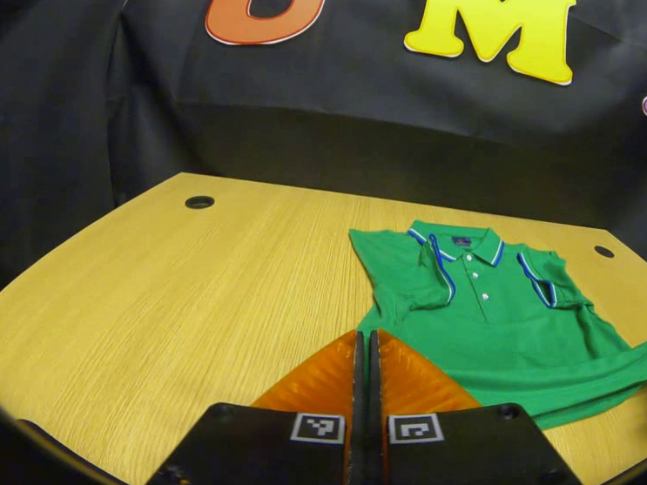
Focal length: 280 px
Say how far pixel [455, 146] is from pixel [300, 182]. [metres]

0.321

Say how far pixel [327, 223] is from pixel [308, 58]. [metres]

0.364

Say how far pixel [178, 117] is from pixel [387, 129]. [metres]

0.458

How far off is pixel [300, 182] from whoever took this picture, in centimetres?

55.5

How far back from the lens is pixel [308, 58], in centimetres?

42.7

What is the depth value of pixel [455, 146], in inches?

18.3

